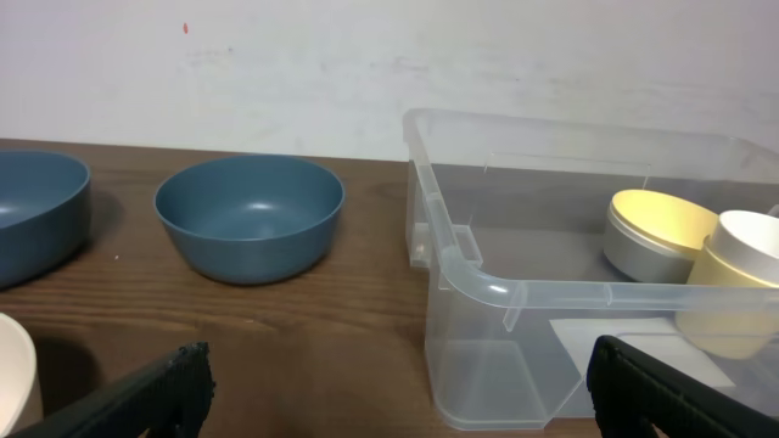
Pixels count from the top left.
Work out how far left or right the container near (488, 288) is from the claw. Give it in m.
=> right 0.044 m
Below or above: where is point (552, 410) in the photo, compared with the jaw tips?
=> below
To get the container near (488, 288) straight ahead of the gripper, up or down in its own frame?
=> down
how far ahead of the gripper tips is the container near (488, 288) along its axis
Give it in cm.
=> about 7.5 cm
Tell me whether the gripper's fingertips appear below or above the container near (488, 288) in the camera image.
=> below
